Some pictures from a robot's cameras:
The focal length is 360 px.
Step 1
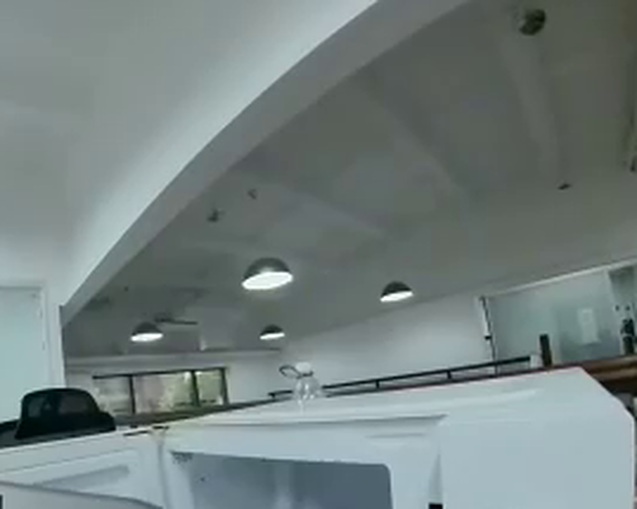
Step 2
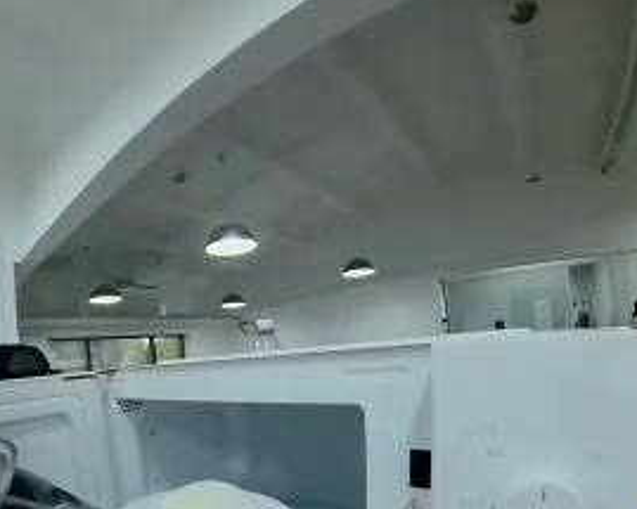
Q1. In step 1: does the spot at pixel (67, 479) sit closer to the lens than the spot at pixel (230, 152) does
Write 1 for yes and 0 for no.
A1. 1

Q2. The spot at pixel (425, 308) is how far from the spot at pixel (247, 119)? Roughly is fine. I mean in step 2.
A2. 3.6 metres

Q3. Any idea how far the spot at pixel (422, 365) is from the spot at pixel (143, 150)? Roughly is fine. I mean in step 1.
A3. 4.8 metres

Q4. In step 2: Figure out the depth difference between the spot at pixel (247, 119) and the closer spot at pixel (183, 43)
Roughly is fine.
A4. 1.7 metres

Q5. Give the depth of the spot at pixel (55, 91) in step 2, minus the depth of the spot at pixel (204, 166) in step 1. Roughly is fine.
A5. 0.7 metres

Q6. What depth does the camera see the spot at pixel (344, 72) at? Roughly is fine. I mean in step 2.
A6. 3.0 metres

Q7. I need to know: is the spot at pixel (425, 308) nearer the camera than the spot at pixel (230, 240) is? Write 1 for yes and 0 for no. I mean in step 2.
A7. 0

